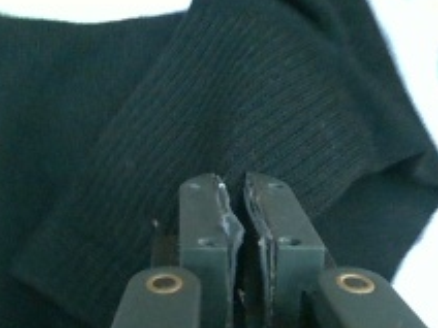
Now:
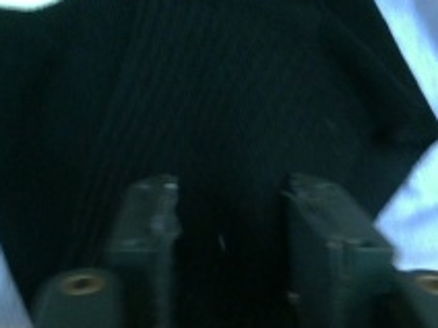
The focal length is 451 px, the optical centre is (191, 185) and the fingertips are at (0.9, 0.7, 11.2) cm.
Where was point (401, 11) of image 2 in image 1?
[424, 79]
